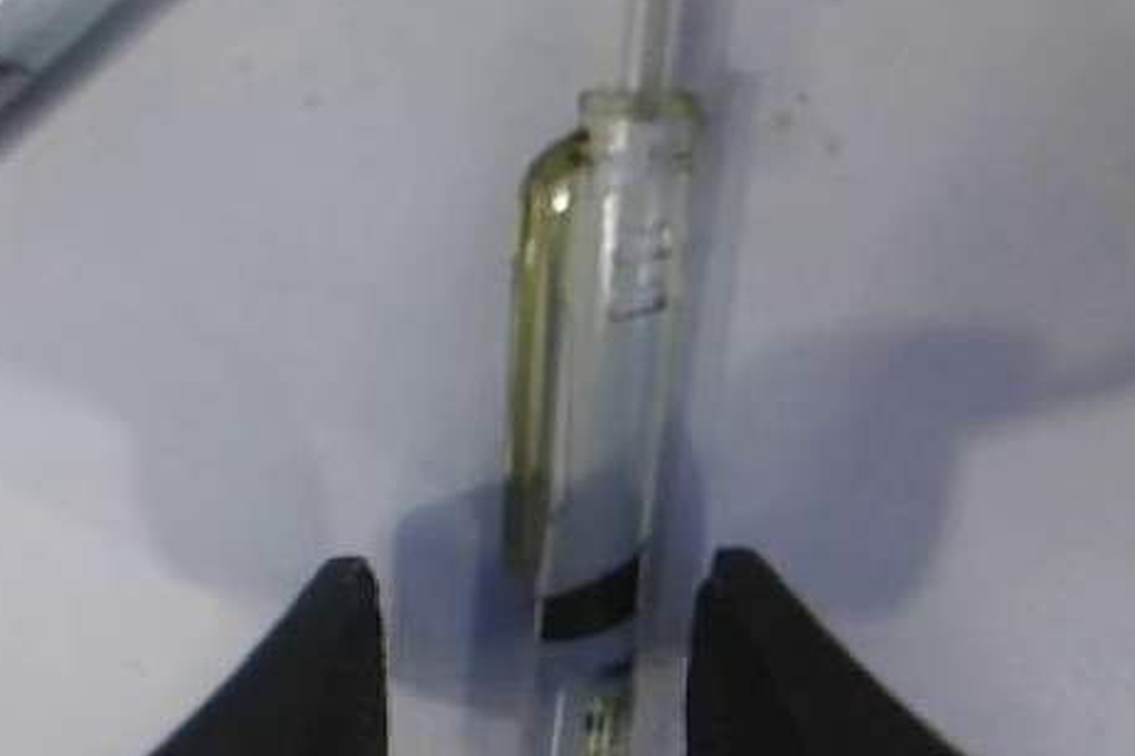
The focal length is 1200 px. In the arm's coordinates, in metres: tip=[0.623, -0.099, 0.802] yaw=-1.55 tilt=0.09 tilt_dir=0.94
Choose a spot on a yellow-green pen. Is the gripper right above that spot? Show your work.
Yellow-green pen: pixel (597, 530)
Where the gripper would land: (526, 588)
Gap right in the picture ≈ 0.006 m
Gap up in the picture ≈ 0.010 m
Picture right, in the arm's axes = (cos(yaw), sin(yaw)) = (cos(-1.55), sin(-1.55)) = (0.021, -1.000)
Picture up, in the arm's axes = (-sin(yaw), cos(yaw)) = (1.000, 0.021)
Move = gap right × picture right + gap up × picture up = 0.006 × (0.021, -1.000) + 0.010 × (1.000, 0.021) = (0.010, -0.006) m
Goal = tip + move = (0.623, -0.099) + (0.010, -0.006) = (0.633, -0.105) m
Length of the move = √(0.010² + (-0.006)²) = 0.012 m
Lined up (within 0.02 m)? 0.012 < 0.02, so yes
